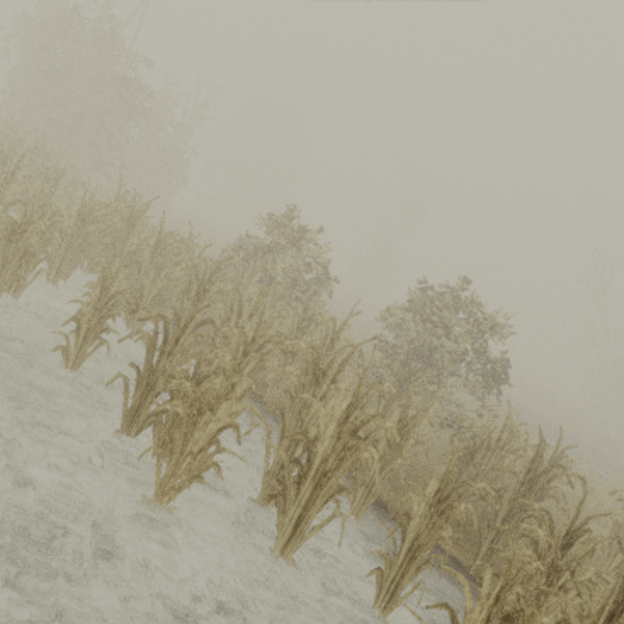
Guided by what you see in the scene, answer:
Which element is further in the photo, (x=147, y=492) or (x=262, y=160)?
(x=262, y=160)

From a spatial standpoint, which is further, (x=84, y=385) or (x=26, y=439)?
(x=84, y=385)

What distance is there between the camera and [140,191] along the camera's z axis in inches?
1036

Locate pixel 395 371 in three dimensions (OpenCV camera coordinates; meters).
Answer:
(1.19, 0.86, 8.62)

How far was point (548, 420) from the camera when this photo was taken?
22.3 meters

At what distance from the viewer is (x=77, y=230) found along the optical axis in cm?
831

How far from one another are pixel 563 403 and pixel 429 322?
29587 mm

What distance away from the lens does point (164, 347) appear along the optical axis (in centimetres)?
506

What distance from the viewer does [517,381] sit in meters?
33.5

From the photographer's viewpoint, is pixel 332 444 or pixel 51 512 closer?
pixel 51 512

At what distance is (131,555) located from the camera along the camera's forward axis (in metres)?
3.95

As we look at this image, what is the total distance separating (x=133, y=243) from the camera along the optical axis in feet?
27.9

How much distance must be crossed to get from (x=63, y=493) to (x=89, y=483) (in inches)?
12.1

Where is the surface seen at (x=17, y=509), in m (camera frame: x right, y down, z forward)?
(-2.11, 1.40, 3.71)

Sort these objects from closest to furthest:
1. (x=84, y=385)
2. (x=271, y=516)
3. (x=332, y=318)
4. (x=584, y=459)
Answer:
1. (x=271, y=516)
2. (x=84, y=385)
3. (x=332, y=318)
4. (x=584, y=459)

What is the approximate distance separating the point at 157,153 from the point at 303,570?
24344mm

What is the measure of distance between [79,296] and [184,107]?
21635 mm

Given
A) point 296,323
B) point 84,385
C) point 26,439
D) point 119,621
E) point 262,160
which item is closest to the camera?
point 119,621

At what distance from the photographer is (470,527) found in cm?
631

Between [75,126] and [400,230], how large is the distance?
29.9 metres

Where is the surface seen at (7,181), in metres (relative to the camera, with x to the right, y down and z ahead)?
(-5.01, -2.16, 8.17)
